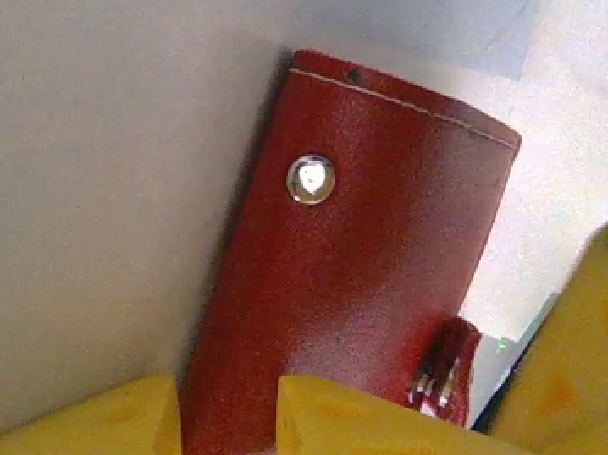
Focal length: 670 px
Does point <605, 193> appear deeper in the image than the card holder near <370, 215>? yep
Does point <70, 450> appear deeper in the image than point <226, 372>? nope
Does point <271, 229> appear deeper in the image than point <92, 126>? yep
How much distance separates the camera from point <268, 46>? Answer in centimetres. Looks like 8.5 cm.
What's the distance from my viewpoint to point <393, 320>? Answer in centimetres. 10.5 cm.
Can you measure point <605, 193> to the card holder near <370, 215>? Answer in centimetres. Straight line: 46.8 cm.
